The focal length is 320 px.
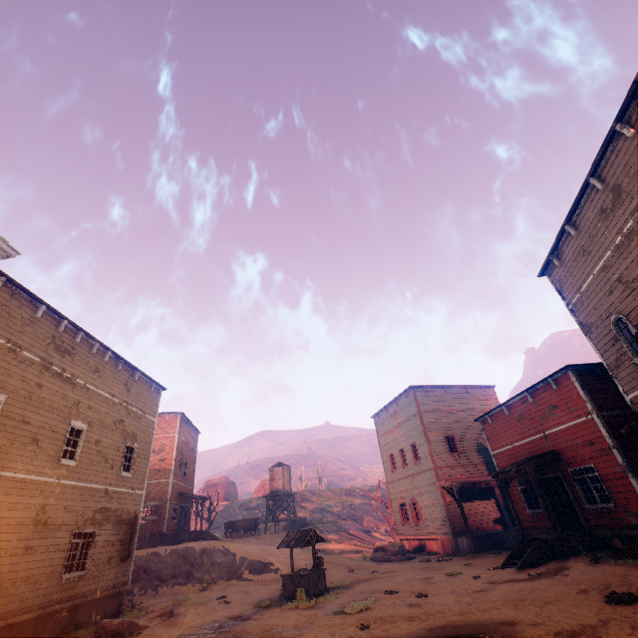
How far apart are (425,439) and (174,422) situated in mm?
23606

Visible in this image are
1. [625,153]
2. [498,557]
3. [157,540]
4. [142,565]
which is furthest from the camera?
[157,540]

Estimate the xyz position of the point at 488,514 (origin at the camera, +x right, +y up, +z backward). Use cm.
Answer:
(1162, -1339, -2181)

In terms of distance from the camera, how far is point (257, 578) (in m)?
19.3

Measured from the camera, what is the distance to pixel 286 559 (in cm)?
2122

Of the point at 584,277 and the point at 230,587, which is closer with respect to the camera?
the point at 584,277

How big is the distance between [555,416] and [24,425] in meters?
22.1

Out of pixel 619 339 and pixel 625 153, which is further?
pixel 619 339

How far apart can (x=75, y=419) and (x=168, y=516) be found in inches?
754

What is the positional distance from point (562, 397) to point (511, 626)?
10.5 m

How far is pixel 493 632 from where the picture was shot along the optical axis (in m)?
7.03

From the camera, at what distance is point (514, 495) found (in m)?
17.9

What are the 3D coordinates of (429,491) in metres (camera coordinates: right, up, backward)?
(7.99, -12.55, -23.14)

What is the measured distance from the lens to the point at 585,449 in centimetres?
1355

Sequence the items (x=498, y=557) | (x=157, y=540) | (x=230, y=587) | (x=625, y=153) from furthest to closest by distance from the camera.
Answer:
(x=157, y=540) → (x=230, y=587) → (x=498, y=557) → (x=625, y=153)

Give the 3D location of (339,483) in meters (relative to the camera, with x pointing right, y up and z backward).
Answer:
(4.79, -38.69, -74.81)

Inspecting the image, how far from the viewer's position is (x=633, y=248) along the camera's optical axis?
9828 mm

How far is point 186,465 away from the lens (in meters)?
33.6

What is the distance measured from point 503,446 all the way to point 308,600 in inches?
520

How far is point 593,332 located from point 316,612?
14.3 metres

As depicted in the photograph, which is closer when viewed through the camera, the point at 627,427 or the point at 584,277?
the point at 627,427

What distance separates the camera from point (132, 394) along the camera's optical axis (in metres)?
17.9

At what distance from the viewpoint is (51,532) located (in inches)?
473
